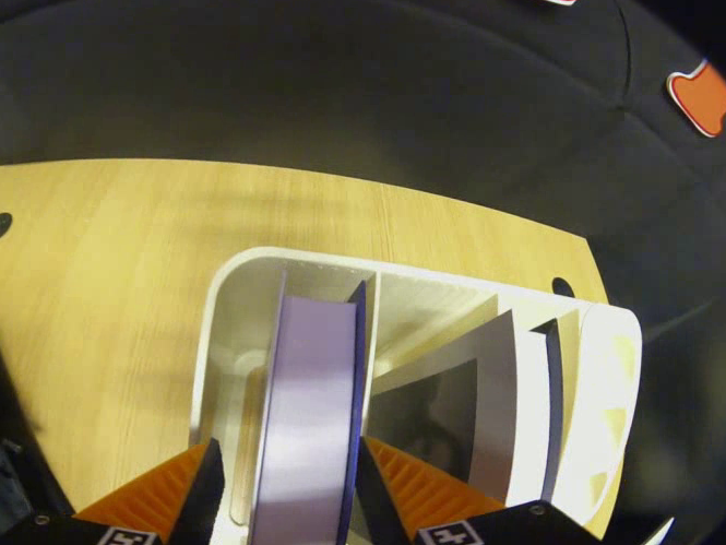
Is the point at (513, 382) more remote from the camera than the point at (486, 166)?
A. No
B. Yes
A
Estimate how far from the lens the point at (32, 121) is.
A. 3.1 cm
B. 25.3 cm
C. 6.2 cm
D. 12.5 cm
B
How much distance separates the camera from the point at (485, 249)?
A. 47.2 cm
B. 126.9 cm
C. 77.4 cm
A
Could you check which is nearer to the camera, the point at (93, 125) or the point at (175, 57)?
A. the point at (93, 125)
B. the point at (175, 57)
B
